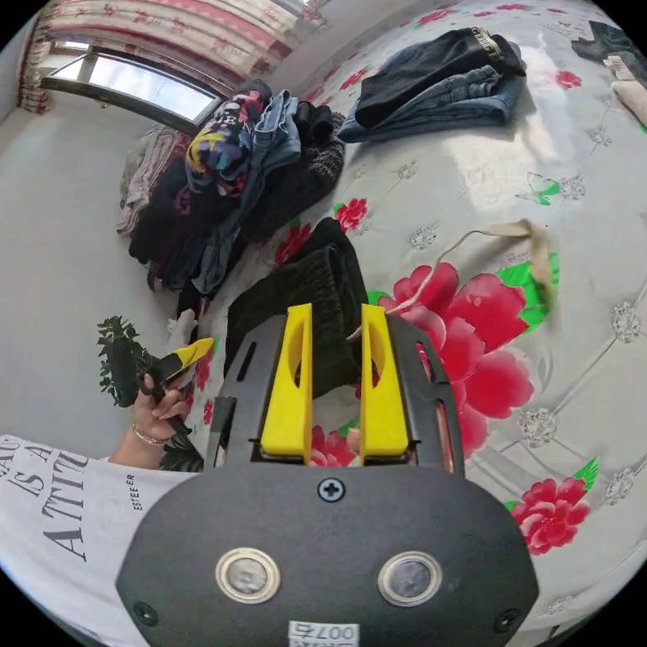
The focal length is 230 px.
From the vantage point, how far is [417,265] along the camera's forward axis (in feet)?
0.816

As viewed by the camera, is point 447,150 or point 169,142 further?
point 169,142

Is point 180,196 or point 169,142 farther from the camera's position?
point 169,142

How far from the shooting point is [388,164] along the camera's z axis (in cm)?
32.4

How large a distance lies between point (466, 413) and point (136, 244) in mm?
897

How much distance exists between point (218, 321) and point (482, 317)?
734mm

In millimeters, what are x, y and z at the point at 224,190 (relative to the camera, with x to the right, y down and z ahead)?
(-208, -274, 403)

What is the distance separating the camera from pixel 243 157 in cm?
33.9

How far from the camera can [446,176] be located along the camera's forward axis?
9.40 inches

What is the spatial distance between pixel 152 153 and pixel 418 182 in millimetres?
1423

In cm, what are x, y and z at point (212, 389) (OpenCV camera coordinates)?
(-33.0, 19.8, 62.5)

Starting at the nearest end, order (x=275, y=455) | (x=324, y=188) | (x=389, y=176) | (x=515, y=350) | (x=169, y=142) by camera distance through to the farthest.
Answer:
(x=275, y=455), (x=515, y=350), (x=389, y=176), (x=324, y=188), (x=169, y=142)

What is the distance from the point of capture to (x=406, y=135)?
30.3cm

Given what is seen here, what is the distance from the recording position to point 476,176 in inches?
8.13

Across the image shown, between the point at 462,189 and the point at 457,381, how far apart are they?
0.731ft

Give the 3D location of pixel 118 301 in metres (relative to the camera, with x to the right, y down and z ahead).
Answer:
(-1.214, -0.117, 1.027)

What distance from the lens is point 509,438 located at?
0.138 m

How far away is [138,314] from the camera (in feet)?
3.617

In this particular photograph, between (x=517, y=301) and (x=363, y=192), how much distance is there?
11.93 inches

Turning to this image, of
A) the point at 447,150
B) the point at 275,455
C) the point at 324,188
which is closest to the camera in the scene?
the point at 275,455

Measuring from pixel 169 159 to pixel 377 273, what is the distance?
54.42 inches

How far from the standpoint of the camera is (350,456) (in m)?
0.251

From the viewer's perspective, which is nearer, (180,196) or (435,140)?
(435,140)
